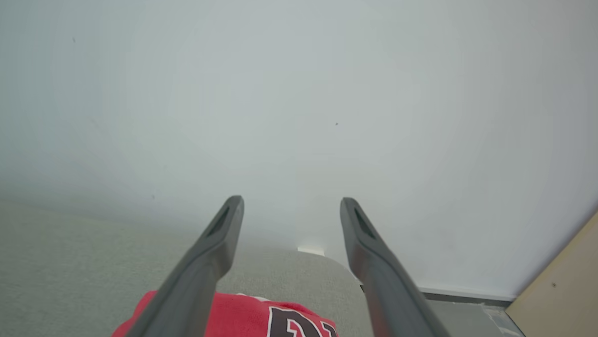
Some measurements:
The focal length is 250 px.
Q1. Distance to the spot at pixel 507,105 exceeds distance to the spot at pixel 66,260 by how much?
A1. 0.165 meters

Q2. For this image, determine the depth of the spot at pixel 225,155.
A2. 0.583 meters

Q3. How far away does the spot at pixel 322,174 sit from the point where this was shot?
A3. 0.588 meters

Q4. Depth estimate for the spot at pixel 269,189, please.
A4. 0.605 meters

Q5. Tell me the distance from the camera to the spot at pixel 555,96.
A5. 0.510 meters

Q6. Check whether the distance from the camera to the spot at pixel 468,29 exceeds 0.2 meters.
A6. Yes

